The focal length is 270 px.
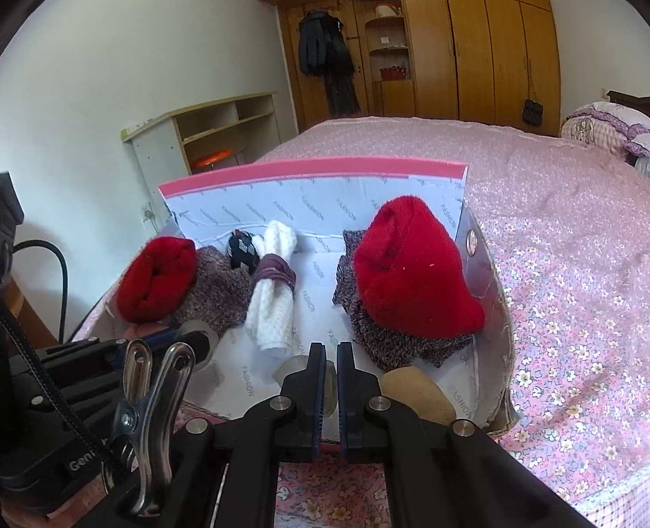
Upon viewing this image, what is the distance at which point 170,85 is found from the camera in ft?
3.885

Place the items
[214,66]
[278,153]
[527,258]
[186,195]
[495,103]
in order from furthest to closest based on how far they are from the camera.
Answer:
1. [495,103]
2. [214,66]
3. [278,153]
4. [186,195]
5. [527,258]

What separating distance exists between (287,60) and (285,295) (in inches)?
132.53

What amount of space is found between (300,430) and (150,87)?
1757mm

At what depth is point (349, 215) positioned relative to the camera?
208 mm

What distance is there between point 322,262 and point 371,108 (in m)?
3.001

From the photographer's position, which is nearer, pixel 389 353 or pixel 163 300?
pixel 389 353

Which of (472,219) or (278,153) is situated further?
(278,153)

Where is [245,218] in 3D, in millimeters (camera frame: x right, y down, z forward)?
(-70, -41, 230)

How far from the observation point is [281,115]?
2.619m

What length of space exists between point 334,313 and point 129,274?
0.508 feet

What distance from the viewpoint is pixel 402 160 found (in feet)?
0.537

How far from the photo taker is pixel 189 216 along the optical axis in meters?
0.238

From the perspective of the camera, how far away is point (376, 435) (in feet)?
0.217

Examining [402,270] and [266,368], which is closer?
[402,270]

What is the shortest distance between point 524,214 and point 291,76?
3249 millimetres

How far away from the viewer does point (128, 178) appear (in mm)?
1083

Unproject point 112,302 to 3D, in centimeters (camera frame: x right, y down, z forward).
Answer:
(-17.5, 2.9, 17.1)

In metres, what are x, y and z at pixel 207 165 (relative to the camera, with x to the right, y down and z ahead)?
(-0.687, -0.585, 1.412)

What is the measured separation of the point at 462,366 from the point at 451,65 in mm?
2681

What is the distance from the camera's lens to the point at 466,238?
17.1 cm

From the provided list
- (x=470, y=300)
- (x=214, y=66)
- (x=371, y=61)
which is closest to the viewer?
(x=470, y=300)

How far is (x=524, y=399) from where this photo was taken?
0.359ft
